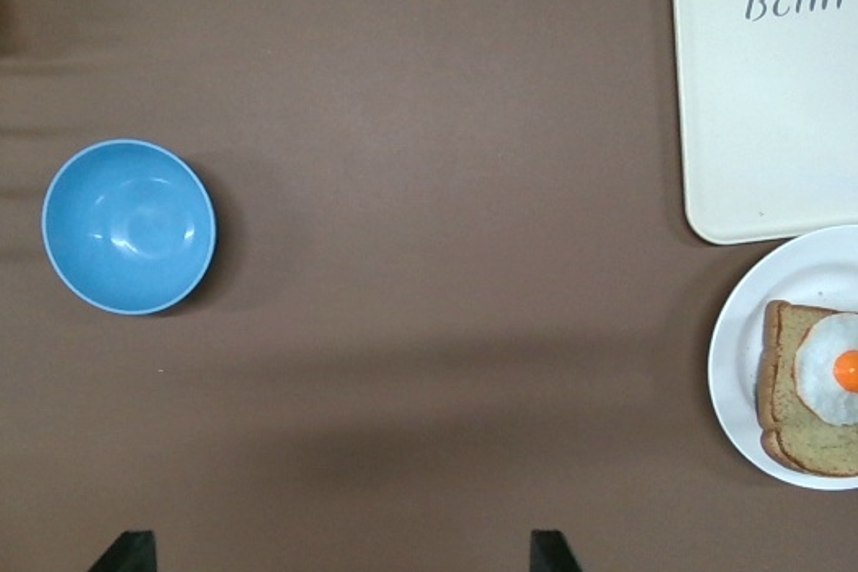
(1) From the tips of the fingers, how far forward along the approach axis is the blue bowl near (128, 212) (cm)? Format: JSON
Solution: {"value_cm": 36.6}
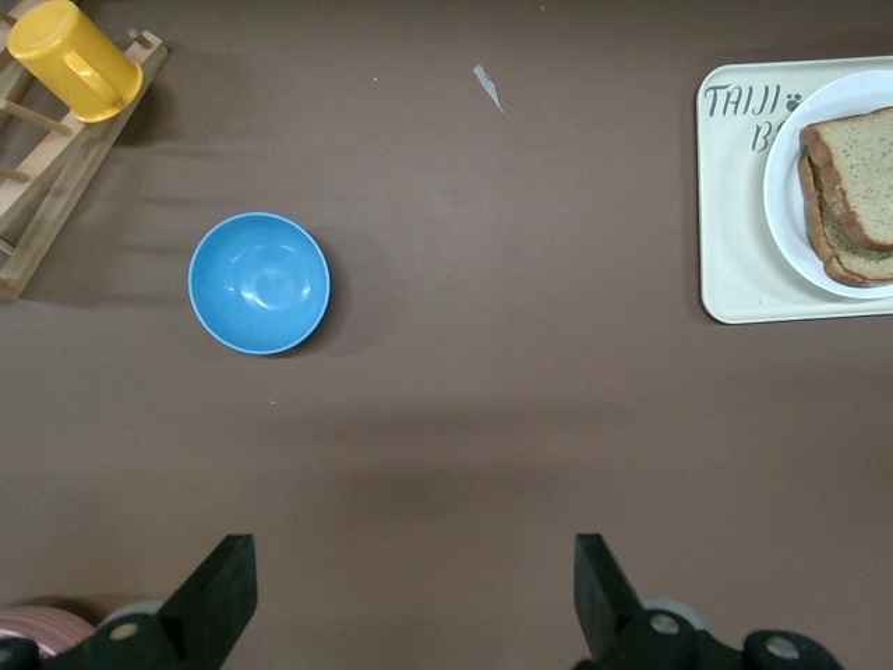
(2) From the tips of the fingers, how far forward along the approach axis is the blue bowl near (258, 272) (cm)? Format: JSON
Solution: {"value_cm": 39.4}
